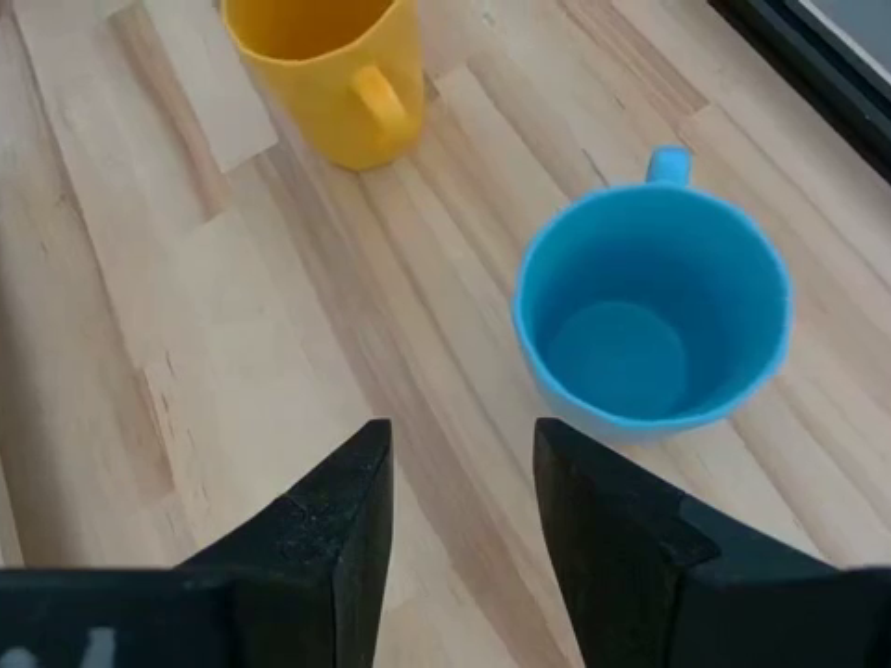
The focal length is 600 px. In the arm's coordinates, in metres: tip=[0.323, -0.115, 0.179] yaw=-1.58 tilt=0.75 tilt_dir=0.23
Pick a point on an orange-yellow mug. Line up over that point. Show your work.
Orange-yellow mug: pixel (349, 104)
Going straight down, the gripper lands at: (522, 517)
Error right in the image ≈ -0.068 m
Error up in the image ≈ 0.186 m
Image right, in the arm's axes = (cos(yaw), sin(yaw)) = (cos(-1.58), sin(-1.58)) = (-0.009, -1.000)
Image up, in the arm's axes = (-sin(yaw), cos(yaw)) = (1.000, -0.009)
Move = error right × image right + error up × image up = -0.068 × (-0.009, -1.000) + 0.186 × (1.000, -0.009) = (0.187, 0.066) m
Goal = tip + move = (0.323, -0.115) + (0.187, 0.066) = (0.510, -0.049) m
Length of the move = √(0.187² + 0.066²) = 0.198 m
Already lined up (within 0.02 m)? 0.198 ≥ 0.02, so no
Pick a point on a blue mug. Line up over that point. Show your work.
Blue mug: pixel (654, 294)
Going straight down, the gripper lands at: (522, 517)
Error right in the image ≈ 0.065 m
Error up in the image ≈ 0.095 m
Image right, in the arm's axes = (cos(yaw), sin(yaw)) = (cos(-1.58), sin(-1.58)) = (-0.009, -1.000)
Image up, in the arm's axes = (-sin(yaw), cos(yaw)) = (1.000, -0.009)
Move = error right × image right + error up × image up = 0.065 × (-0.009, -1.000) + 0.095 × (1.000, -0.009) = (0.094, -0.066) m
Goal = tip + move = (0.323, -0.115) + (0.094, -0.066) = (0.417, -0.181) m
Length of the move = √(0.094² + (-0.066)²) = 0.115 m
Already lined up (within 0.02 m)? 0.115 ≥ 0.02, so no
